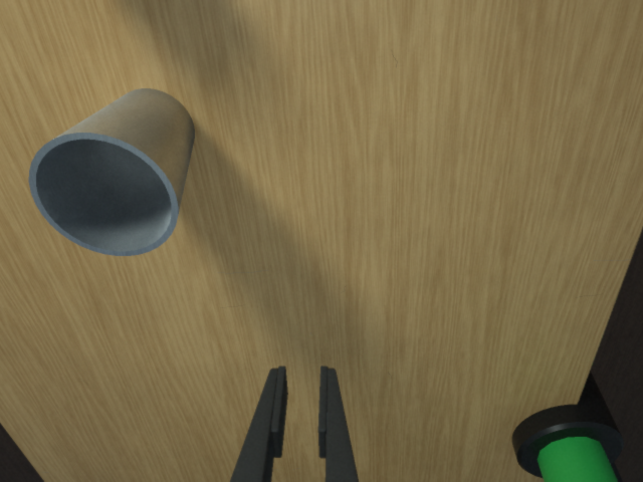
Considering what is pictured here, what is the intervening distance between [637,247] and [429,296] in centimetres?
124.9

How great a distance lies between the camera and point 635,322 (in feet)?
4.997

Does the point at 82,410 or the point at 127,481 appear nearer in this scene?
the point at 82,410

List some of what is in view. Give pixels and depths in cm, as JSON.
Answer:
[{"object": "cup", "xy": [114, 179], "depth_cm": 28.3}]

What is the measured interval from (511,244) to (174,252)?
225 millimetres

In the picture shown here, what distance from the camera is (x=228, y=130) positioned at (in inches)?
11.64

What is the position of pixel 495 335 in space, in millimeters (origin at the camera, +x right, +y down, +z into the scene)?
(132, 72, 389)

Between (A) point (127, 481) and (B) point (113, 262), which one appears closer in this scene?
(B) point (113, 262)

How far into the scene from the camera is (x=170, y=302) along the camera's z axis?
14.94 inches

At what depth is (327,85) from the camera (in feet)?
0.912

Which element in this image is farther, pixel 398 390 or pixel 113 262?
pixel 398 390

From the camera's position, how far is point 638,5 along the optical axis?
248 millimetres

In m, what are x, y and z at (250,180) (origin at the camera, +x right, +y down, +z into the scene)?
(-0.043, -0.037, 0.315)

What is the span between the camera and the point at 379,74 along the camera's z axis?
27.3 centimetres

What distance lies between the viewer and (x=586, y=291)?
1.181 feet

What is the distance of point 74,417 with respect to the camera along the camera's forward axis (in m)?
0.469

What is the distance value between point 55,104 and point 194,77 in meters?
0.081

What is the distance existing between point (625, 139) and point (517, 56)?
0.276ft
